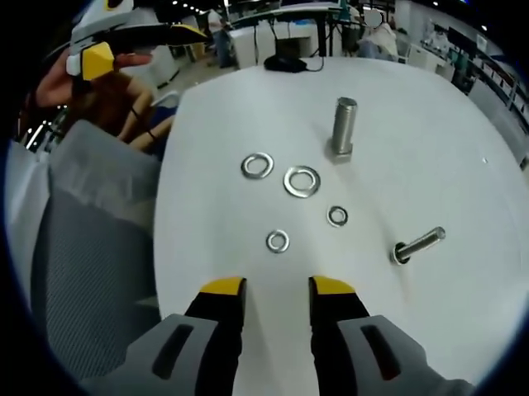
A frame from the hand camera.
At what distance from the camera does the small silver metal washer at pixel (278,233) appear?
149 mm
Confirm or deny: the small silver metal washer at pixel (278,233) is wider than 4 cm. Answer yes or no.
no
